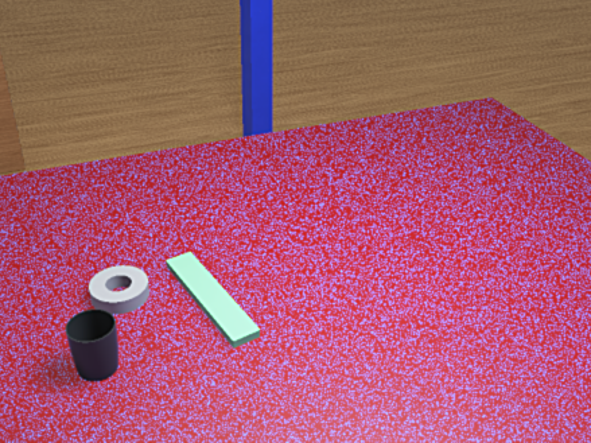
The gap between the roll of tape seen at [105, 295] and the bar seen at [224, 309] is 37 mm.
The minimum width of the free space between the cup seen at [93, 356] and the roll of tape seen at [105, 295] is 61 mm.
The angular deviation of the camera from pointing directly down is 56 deg.
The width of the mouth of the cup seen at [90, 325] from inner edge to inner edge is 49 mm.
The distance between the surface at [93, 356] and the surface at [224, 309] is 168 mm.
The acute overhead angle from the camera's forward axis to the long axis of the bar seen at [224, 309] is 35 deg.
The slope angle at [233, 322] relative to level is 0 deg.
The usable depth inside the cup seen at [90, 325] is 58 mm.
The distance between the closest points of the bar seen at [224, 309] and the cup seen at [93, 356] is 115 mm.
